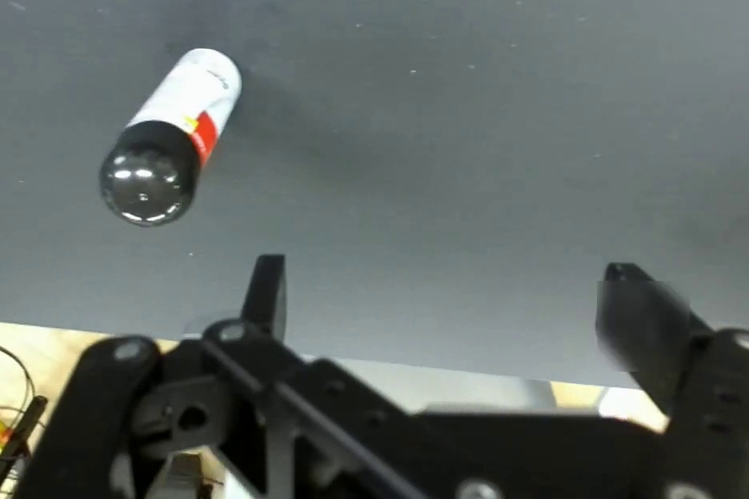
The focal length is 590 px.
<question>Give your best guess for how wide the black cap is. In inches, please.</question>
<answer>Approximately 2.0 inches</answer>
